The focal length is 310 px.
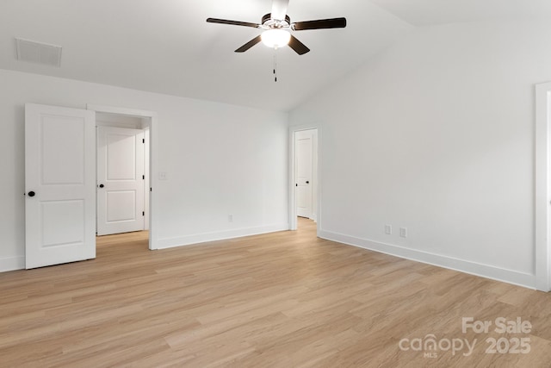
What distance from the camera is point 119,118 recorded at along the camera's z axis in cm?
611

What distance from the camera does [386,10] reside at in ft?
11.9

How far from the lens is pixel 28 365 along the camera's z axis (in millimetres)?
1894

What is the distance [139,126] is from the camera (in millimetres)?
6402

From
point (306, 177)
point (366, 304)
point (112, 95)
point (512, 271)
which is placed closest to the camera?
point (366, 304)

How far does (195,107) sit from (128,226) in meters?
2.88

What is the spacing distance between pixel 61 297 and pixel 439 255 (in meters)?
4.27

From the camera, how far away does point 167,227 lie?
4.84m

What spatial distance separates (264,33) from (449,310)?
2909mm

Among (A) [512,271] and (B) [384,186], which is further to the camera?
(B) [384,186]

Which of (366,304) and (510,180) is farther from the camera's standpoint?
(510,180)

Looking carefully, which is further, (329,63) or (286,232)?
(286,232)

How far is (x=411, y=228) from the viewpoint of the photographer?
4.25 metres

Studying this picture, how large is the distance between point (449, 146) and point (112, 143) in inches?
227

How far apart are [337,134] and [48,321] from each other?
4442 millimetres

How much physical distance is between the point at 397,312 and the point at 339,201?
2.72m

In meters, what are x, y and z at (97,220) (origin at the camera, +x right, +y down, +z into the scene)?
(-3.36, 0.68, 5.81)

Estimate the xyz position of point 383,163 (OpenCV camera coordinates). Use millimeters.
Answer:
(1607, -307, 4574)

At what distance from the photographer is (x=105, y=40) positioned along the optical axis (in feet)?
11.2

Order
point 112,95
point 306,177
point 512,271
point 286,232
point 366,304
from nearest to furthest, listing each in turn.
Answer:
point 366,304 < point 512,271 < point 112,95 < point 286,232 < point 306,177

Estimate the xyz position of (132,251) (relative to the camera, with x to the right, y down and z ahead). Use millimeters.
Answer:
(-2173, 1018, 4660)

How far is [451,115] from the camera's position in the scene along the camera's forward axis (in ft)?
12.4

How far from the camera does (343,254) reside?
445 cm
